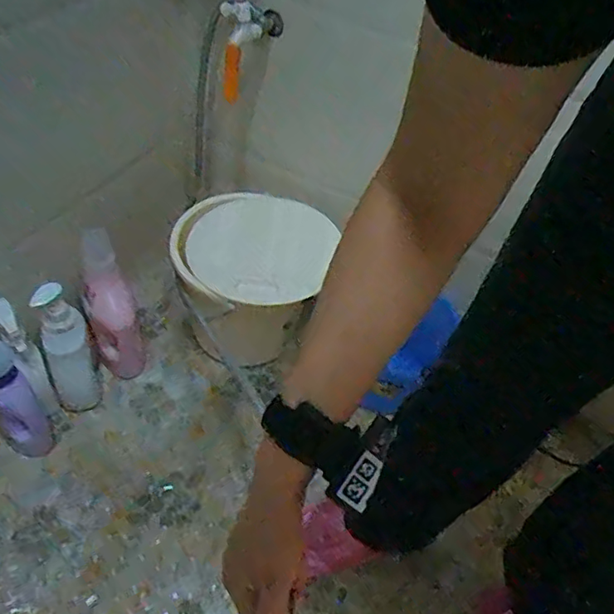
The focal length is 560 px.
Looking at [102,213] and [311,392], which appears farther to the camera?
[102,213]

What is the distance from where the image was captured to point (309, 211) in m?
1.13

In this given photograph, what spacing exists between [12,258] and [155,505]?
481mm

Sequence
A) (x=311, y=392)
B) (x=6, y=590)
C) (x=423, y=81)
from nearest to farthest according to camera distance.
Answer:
(x=423, y=81) → (x=311, y=392) → (x=6, y=590)

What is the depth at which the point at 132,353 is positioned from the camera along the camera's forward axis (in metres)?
1.13

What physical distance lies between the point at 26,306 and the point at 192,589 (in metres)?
0.54

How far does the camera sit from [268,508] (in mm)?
1024

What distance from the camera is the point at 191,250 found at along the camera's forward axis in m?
1.03

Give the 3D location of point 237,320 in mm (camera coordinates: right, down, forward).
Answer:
(-132, 26, 1060)

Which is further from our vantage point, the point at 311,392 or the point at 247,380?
the point at 247,380

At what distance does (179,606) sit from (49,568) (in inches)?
8.58

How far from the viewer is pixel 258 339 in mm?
1147

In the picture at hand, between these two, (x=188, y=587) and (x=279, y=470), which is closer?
(x=188, y=587)

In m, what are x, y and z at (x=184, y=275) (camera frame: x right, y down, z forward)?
(-0.231, -0.059, 1.052)

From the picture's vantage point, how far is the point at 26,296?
898 millimetres

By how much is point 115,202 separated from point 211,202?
22.5cm

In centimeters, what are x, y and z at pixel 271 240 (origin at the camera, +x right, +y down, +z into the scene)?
(-6.9, -13.0, 108.7)

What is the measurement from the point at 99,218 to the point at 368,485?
2.330ft

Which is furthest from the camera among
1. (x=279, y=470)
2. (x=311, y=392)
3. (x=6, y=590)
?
(x=279, y=470)

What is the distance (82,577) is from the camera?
2.963 ft

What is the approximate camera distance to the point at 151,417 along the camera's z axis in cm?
110.8

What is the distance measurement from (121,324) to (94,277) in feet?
0.46

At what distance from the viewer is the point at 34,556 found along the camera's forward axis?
0.91 metres
